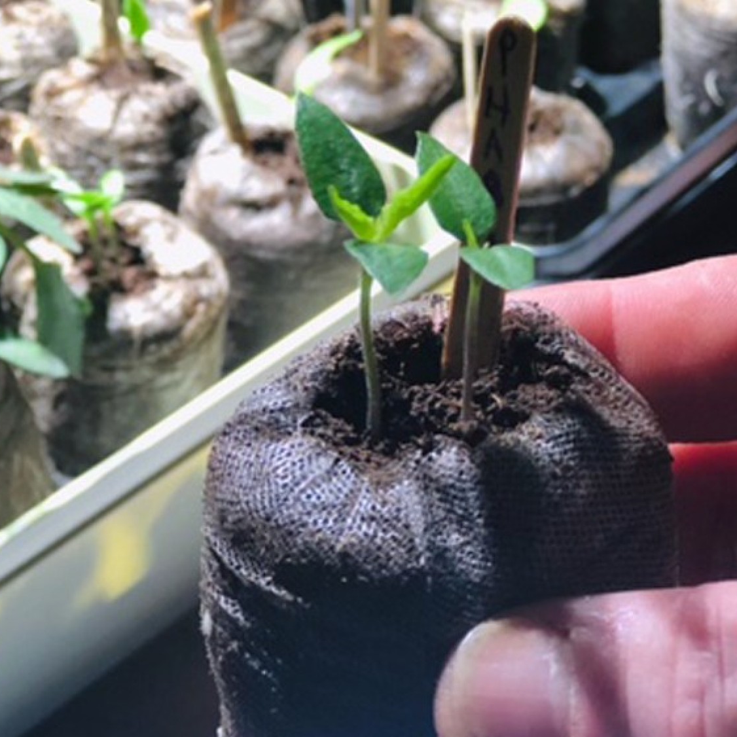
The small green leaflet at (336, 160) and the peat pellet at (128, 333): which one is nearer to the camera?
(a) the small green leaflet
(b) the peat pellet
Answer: (a)
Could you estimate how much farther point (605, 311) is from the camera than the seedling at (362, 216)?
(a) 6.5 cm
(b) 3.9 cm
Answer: (a)
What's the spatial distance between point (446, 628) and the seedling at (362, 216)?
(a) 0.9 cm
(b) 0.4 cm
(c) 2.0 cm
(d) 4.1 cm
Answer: (d)
